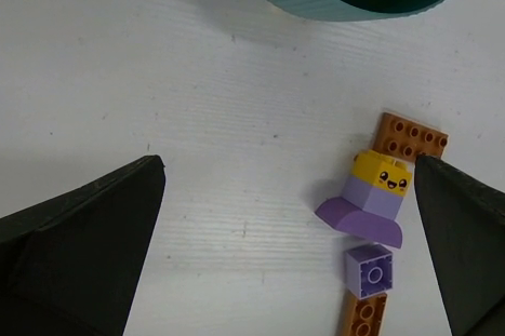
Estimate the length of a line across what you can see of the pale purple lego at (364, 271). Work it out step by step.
Actual size ≈ 3.7 cm
Edges: (346, 271), (391, 271)
Size in the image = 391 − 346 = 45 px
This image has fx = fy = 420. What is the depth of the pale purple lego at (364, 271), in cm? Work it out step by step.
Depth = focal length × actual size ÷ size in the image = 420 × 3.7 ÷ 45 = 34.5 cm
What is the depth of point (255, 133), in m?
0.294
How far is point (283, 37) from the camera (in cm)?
29.3
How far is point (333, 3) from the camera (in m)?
0.202
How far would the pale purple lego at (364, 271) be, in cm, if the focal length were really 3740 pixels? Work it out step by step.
Depth = focal length × actual size ÷ size in the image = 3740 × 3.7 ÷ 45 = 307.5 cm
